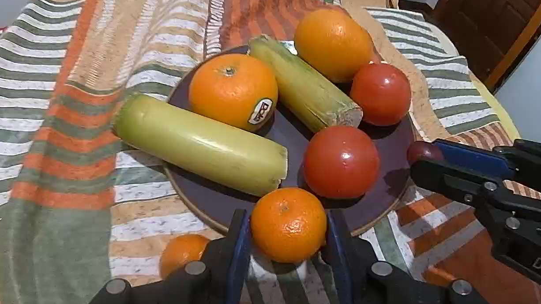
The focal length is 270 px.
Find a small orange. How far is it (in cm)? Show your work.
Location: (288, 221)
Opposite edges: (250, 225), (326, 225)
Size in pixels = 326 − 250 = 76 px
Physical size ≈ 3.2 cm
Depth = focal length × physical size ÷ size in pixels = 270 × 3.2 ÷ 76 = 11.4 cm
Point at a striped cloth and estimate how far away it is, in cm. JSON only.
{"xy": [148, 21], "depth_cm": 26.5}
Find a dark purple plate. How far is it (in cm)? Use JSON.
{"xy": [212, 201], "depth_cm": 15.5}
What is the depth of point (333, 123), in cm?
17.8
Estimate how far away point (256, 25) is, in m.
0.28
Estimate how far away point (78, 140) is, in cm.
17.0
